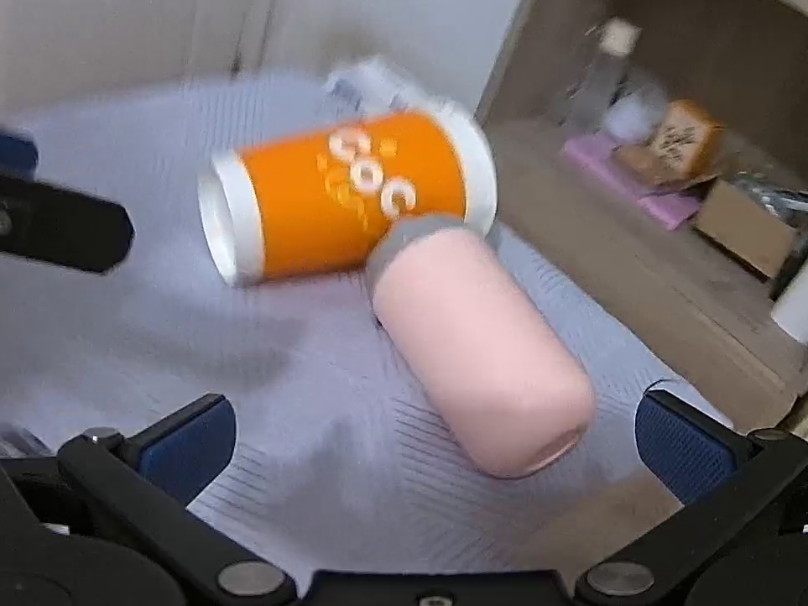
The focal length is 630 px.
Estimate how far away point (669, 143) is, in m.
0.781
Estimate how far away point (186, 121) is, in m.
0.397
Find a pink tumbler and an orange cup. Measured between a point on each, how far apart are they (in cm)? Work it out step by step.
Pink tumbler: at (485, 357), depth ≈ 26.0 cm
Orange cup: at (351, 197), depth ≈ 29.4 cm
Offset across the image ≈ 9.3 cm
Depth offset = 29.4 − 26.0 = 3.4 cm
Distance = √(offset across the image² + depth offset²) = √(9.3² + 3.4²) = 9.9 cm
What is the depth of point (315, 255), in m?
0.301
